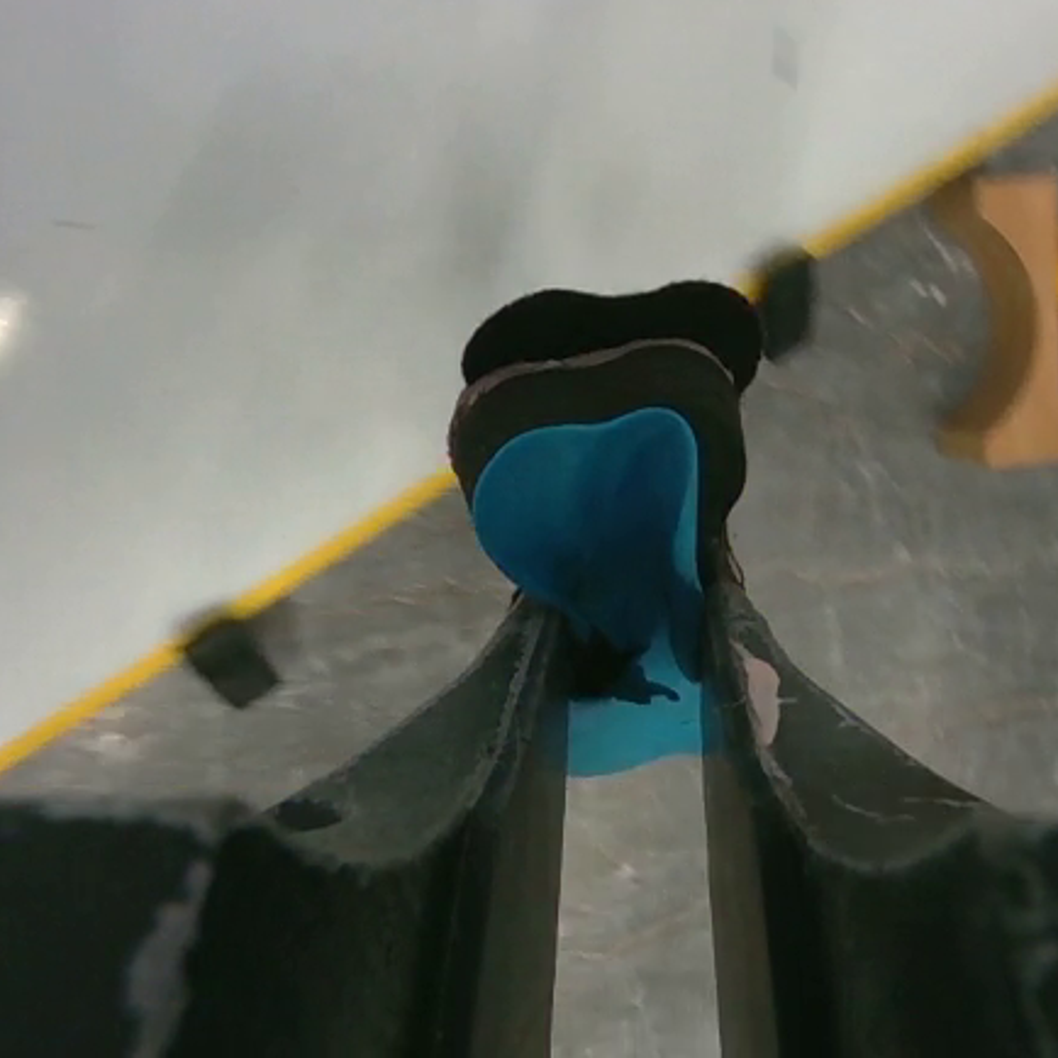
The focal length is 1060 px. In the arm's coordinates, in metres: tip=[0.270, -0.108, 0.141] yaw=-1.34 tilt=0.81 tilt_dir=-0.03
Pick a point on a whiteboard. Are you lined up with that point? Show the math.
Whiteboard: at (498, 64)
Going straight down, the gripper lands at: (634, 608)
Error right in the picture: about -0.010 m
Error up in the picture: about 0.090 m
Picture right, in the arm's axes = (cos(yaw), sin(yaw)) = (cos(-1.34), sin(-1.34)) = (0.229, -0.973)
Picture up, in the arm's axes = (-sin(yaw), cos(yaw)) = (0.973, 0.229)
Move = error right * picture right + error up * picture up = -0.010 * (0.229, -0.973) + 0.090 * (0.973, 0.229) = (0.085, 0.030) m
Target = tip + move = (0.270, -0.108) + (0.085, 0.030) = (0.355, -0.078) m
Distance to move = sqrt(0.085^2 + 0.030^2) = 0.090 m
Lined up (within 0.02 m)? 0.090 >= 0.02, so no
